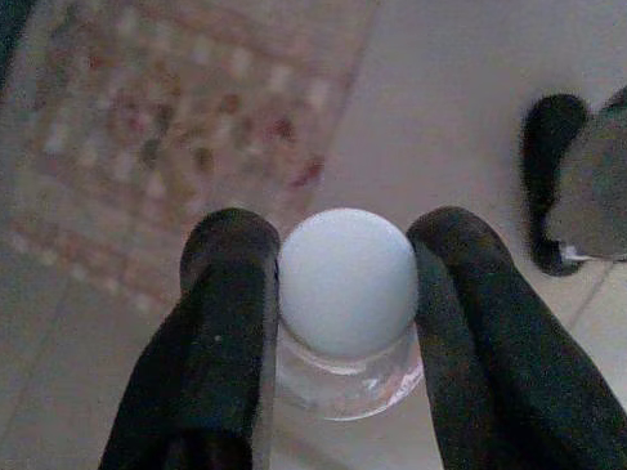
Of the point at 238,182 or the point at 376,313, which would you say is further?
the point at 238,182

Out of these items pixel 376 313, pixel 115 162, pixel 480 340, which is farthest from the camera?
pixel 115 162

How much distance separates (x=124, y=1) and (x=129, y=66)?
0.079 metres

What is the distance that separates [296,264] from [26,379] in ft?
2.740

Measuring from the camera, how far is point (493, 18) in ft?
1.846

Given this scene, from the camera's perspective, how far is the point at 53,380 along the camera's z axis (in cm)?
77.0

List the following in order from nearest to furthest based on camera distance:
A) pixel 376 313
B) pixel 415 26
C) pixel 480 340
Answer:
1. pixel 480 340
2. pixel 376 313
3. pixel 415 26

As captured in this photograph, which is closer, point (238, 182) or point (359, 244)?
point (359, 244)

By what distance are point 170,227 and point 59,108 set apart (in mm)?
217

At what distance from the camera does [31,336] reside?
2.498ft

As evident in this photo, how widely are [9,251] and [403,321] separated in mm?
787

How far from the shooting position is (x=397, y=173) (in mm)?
612

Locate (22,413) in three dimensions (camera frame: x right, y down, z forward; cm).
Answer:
(-44.0, 27.1, 79.5)

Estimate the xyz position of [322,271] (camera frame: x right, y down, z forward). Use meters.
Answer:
(0.002, 0.006, 0.091)

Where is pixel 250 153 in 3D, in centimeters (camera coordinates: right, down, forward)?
(-7.7, -10.0, 64.1)

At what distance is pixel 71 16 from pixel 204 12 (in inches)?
7.16

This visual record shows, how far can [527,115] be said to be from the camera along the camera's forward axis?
57.5 centimetres

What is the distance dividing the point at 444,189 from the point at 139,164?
385 millimetres

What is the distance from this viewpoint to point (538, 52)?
56.0 cm

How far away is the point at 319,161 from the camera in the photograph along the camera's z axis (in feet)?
2.057

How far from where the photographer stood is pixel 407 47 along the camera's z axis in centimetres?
58.4

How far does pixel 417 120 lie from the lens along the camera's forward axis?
1.959 feet

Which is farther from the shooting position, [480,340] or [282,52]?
[282,52]
